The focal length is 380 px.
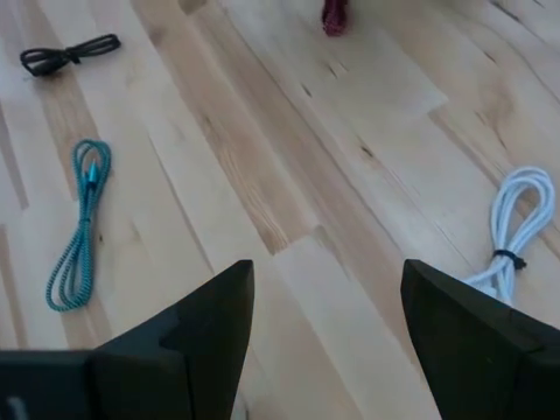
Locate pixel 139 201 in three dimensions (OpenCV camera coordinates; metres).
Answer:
(-0.122, -0.007, 0.332)

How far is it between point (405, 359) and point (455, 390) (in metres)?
0.172

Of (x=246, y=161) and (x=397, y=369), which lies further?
(x=246, y=161)

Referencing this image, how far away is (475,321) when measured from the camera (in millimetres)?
68

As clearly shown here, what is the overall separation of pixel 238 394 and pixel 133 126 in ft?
0.841

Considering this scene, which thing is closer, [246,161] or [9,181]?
[246,161]

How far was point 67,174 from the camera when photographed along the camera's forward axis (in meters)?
0.369

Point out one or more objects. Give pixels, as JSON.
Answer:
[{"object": "white cable", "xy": [517, 222]}]

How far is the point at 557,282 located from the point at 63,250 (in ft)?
1.234

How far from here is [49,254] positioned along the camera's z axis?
1.120 ft

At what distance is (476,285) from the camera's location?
230 mm

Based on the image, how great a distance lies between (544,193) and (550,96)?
75 mm

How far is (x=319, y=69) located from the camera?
323 mm

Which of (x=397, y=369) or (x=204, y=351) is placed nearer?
(x=204, y=351)

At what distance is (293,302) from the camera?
0.265m

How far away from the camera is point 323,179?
287 mm

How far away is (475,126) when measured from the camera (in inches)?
10.44

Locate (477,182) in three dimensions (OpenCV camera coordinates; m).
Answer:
(0.134, -0.019, 0.252)
